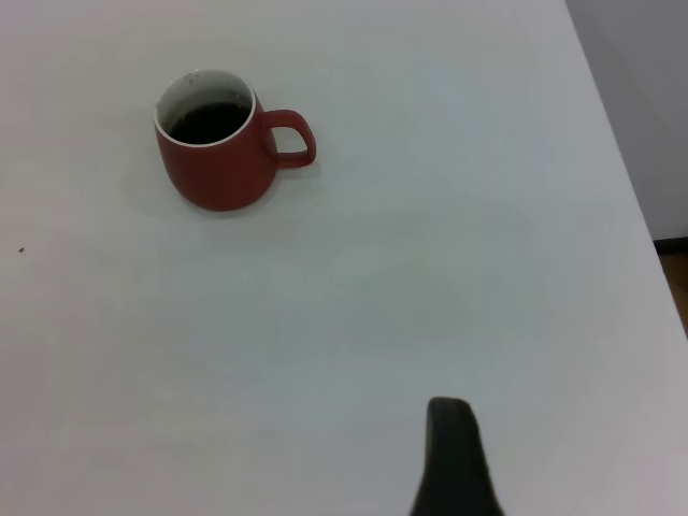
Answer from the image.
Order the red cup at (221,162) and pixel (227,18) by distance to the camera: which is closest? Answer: the red cup at (221,162)
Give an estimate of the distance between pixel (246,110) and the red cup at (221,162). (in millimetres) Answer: 58 mm
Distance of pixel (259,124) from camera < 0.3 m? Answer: no
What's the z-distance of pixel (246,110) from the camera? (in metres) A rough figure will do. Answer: 0.53 m
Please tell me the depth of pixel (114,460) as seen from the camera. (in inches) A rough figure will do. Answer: 18 in
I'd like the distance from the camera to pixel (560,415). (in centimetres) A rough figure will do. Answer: 47 cm
